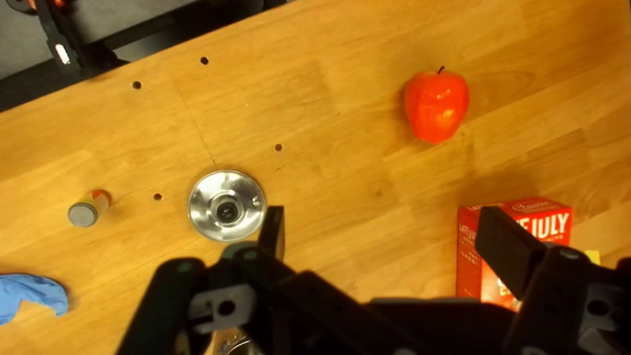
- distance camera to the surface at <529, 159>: 53 cm
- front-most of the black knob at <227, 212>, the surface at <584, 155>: the black knob at <227, 212>
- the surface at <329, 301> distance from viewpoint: 9 cm
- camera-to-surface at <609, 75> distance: 52 cm
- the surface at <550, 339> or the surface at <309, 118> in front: the surface at <550, 339>
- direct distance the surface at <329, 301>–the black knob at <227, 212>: 38 cm
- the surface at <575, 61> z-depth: 51 cm
